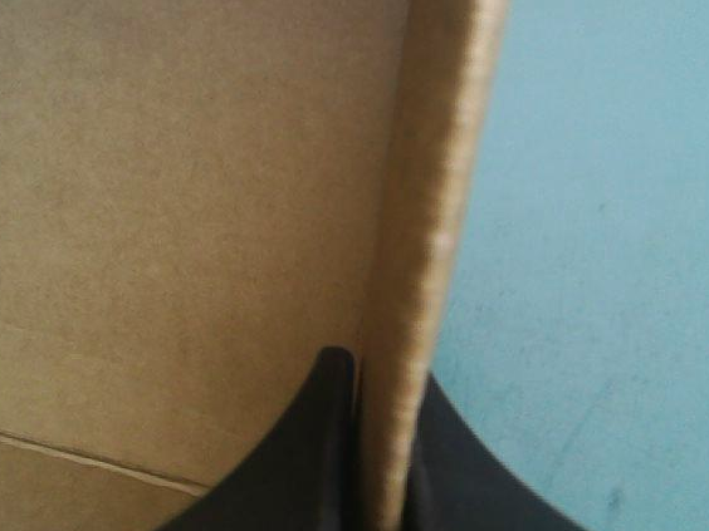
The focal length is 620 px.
1. The spot at pixel (23, 221) or the spot at pixel (693, 416): which one is farther away from the camera?
The spot at pixel (693, 416).
2. From this vantage point, how far off is the spot at pixel (167, 196)?
18.0 cm.
3. Report the depth value at the spot at pixel (641, 290).
32.2 cm.
4. dist the spot at pixel (441, 383) to the spot at pixel (167, 196)?
18.7 cm.
5. Say how far the spot at pixel (499, 198) is from the spot at pixel (645, 40).
12.7 cm.
6. Estimate the distance between the camera and the spot at pixel (499, 198).
33.4 cm.
7. Does the gap between the lens and the spot at pixel (441, 383) exceed 41 cm? Reply YES or NO.
NO.
8. What depth would a depth sensor at the camera report for the spot at pixel (645, 40)?
34.8 cm.
